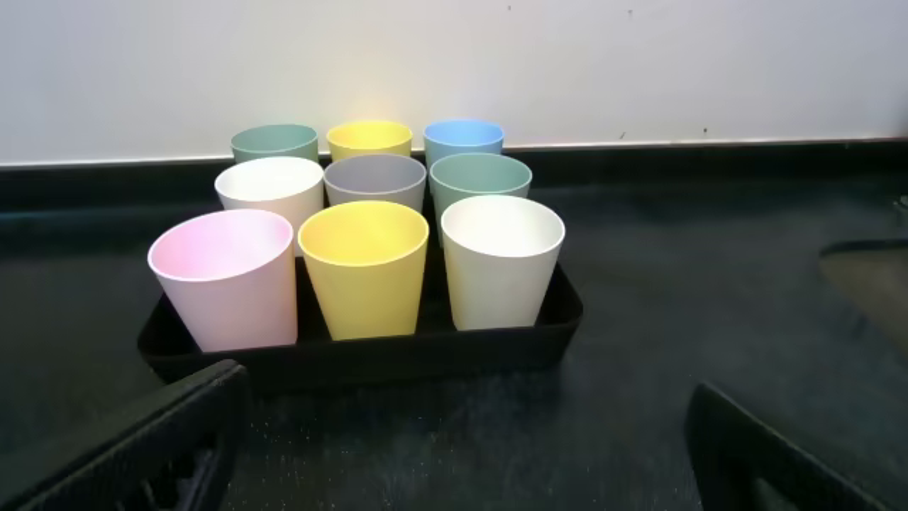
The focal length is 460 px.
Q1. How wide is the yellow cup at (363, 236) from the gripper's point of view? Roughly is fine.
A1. Side to side, the width of the yellow cup at (363, 236) is about 7 cm.

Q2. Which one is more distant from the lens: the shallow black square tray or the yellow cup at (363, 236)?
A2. Seen from the camera, of the shallow black square tray and the yellow cup at (363, 236) the further one is the yellow cup.

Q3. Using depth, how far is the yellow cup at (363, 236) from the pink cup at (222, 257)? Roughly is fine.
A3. The actual distance between the yellow cup at (363, 236) and the pink cup at (222, 257) is close to 10 cm.

